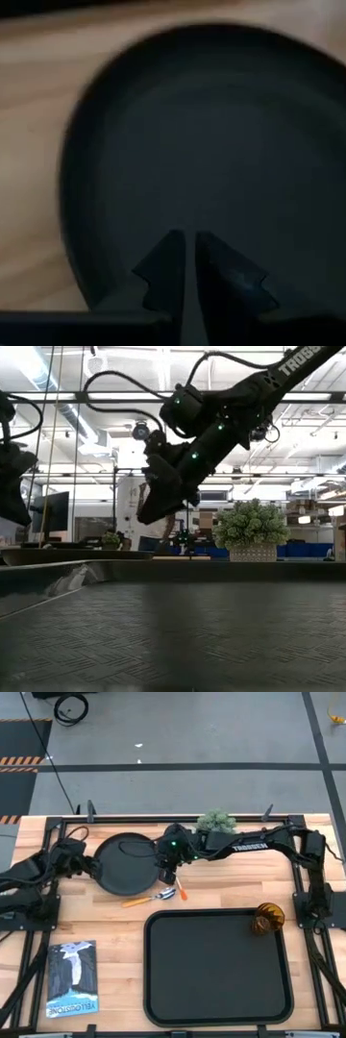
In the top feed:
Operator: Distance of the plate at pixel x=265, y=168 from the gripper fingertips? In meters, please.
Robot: 0.138m
